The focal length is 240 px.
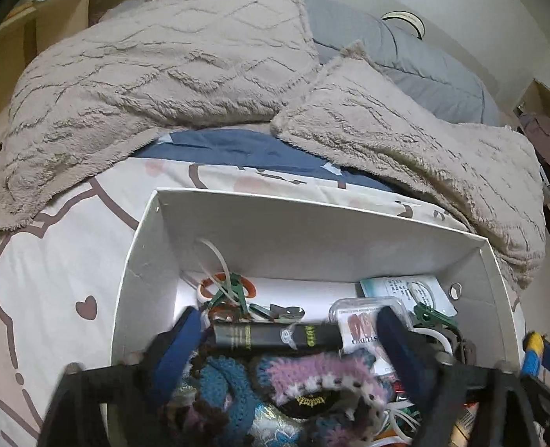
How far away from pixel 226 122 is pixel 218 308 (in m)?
0.306

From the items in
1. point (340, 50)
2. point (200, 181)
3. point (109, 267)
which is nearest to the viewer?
point (109, 267)

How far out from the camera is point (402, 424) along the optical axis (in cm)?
11.0

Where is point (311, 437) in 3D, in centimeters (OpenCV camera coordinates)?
(1.9, 11.7, 9.2)

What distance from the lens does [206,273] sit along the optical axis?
8.11 inches

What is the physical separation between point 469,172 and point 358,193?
10.57 inches

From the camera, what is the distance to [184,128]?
0.333 meters

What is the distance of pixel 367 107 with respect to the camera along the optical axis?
359mm

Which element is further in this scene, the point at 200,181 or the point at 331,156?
the point at 331,156

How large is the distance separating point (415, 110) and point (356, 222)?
436 mm

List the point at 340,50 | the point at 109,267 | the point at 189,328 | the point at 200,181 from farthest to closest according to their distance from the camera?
the point at 340,50
the point at 200,181
the point at 109,267
the point at 189,328

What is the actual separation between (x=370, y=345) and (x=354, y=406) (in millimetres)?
68

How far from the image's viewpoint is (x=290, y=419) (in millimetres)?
120

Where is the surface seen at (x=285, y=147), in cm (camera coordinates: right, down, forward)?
(1.4, -11.0, 33.6)

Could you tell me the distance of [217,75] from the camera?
32.7 centimetres

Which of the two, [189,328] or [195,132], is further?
[195,132]

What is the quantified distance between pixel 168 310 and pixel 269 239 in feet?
0.323

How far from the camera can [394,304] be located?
188mm

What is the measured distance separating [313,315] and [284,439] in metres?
0.120

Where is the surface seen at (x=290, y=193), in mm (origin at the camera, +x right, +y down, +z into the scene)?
(19, -36, 283)

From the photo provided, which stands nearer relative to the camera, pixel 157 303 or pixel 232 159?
pixel 157 303

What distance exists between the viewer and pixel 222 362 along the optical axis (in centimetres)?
11.4

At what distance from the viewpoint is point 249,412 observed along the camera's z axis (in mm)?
106
